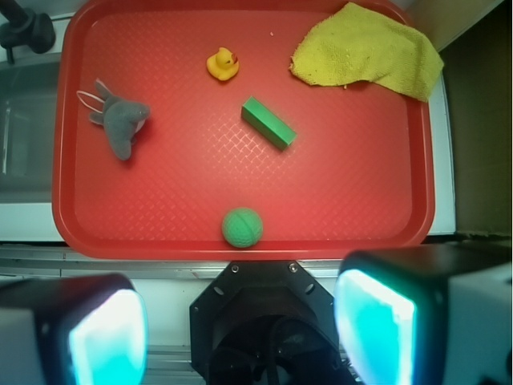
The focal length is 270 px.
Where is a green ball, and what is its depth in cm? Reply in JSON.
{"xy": [242, 226], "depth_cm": 24.6}
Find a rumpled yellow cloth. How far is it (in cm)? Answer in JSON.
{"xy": [369, 52], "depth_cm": 26.9}
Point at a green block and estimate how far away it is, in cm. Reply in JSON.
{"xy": [268, 122], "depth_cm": 25.6}
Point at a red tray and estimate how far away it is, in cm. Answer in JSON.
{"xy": [361, 200], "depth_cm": 28.2}
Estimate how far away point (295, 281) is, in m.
0.269
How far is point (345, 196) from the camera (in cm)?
28.2
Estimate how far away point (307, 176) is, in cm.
28.2
